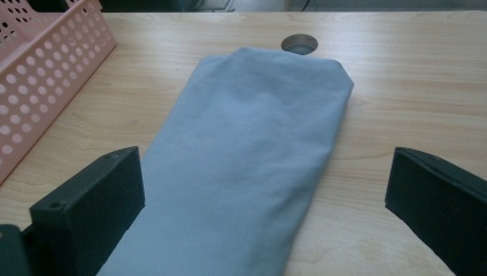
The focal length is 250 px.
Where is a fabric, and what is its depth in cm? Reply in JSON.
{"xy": [237, 154], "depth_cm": 21.6}
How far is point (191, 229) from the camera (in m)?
0.180
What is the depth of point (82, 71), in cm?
34.6
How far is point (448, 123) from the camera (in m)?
0.242
